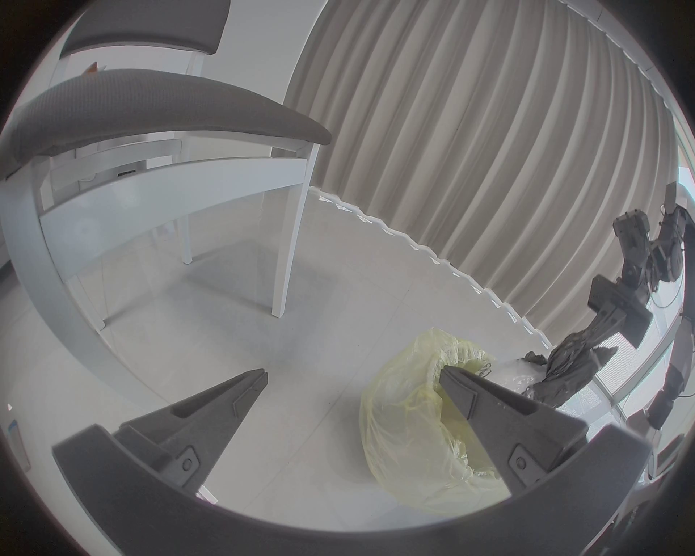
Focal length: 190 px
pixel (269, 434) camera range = 0.273 metres
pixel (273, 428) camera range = 0.285 metres
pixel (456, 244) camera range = 1.197 metres
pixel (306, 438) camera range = 0.290 metres
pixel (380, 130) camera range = 1.140 metres
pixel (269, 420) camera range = 0.293 metres
